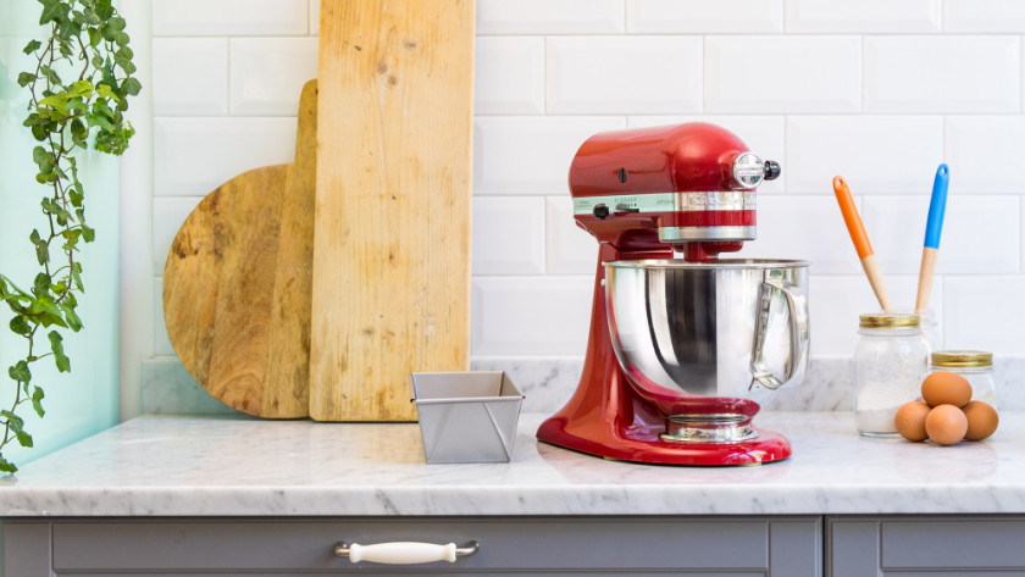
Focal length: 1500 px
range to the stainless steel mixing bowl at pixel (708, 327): 147.0 cm
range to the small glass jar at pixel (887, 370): 170.2 cm
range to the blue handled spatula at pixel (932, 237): 180.5 cm
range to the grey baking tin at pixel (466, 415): 152.0 cm
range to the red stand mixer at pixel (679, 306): 147.6 cm
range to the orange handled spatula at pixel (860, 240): 179.7 cm
